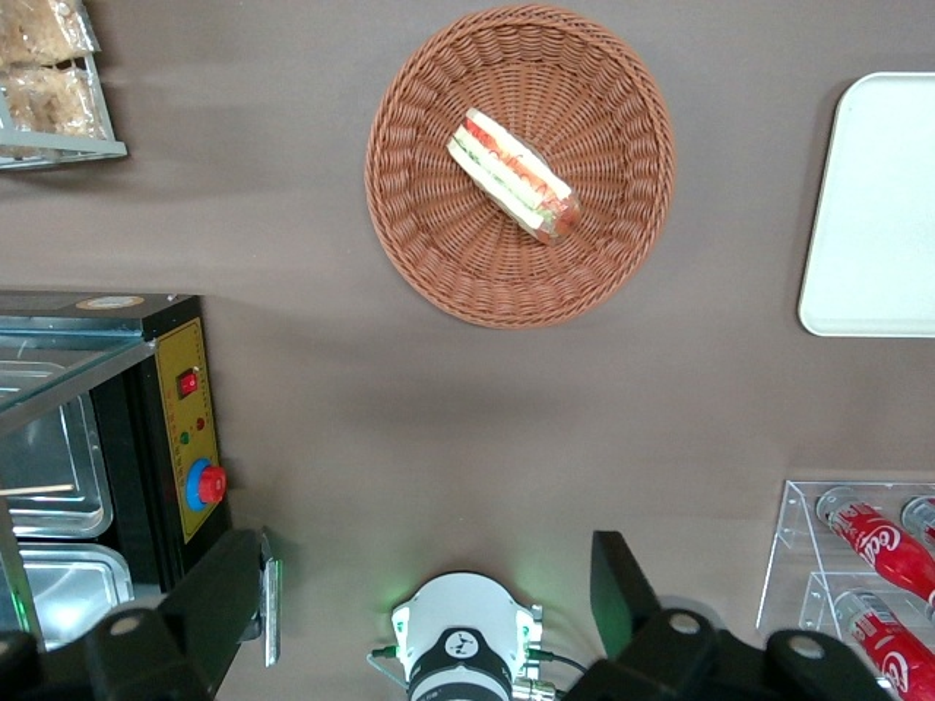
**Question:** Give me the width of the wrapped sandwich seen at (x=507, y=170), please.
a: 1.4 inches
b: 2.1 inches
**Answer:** b

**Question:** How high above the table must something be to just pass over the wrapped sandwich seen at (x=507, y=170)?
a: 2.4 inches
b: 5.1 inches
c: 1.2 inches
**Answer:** b

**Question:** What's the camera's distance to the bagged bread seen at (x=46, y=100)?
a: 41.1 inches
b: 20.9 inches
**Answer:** b

